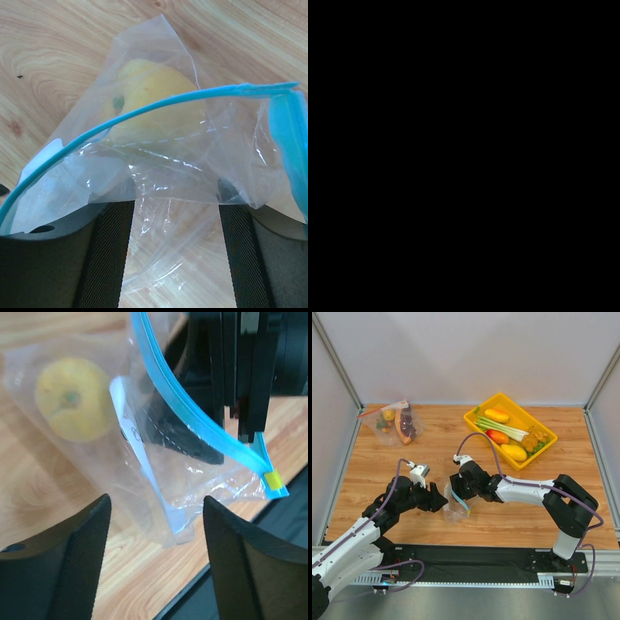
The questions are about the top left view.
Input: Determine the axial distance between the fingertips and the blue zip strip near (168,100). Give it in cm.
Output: 4.5cm
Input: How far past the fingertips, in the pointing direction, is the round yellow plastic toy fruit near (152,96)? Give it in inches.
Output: 1.9in
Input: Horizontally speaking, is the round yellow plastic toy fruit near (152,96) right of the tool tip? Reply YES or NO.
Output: NO
